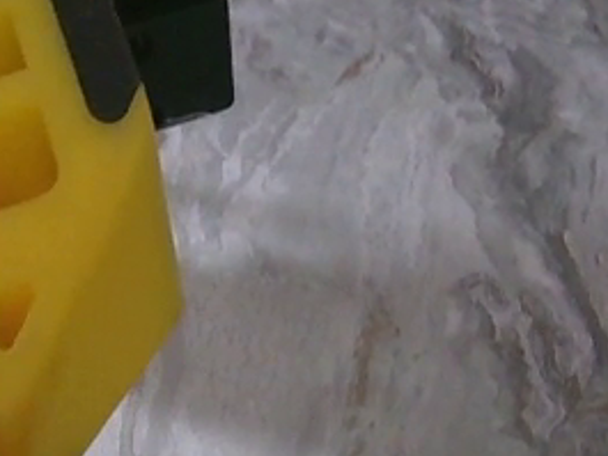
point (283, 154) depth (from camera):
56.6 cm
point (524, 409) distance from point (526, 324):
5.4 cm
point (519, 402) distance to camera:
46.5 cm
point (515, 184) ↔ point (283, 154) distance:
13.9 cm
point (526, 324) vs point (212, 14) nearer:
Point (212, 14)
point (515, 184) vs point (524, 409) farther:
Point (515, 184)
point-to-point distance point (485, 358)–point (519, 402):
2.9 cm
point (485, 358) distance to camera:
48.0 cm
